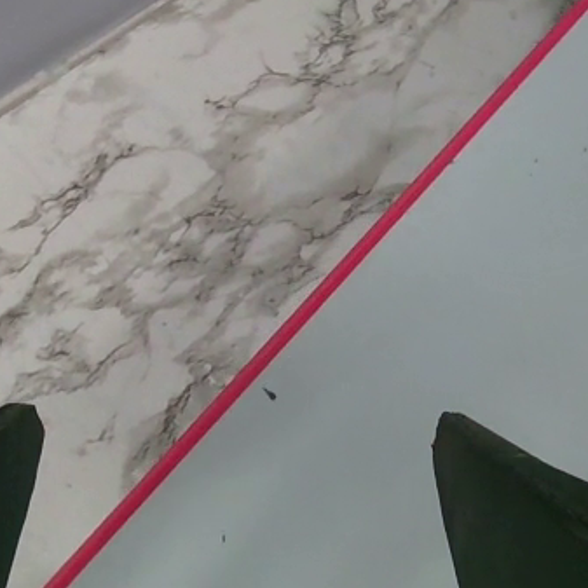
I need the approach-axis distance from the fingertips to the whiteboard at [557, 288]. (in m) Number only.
0.161

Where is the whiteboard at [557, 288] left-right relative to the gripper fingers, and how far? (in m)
right 0.158

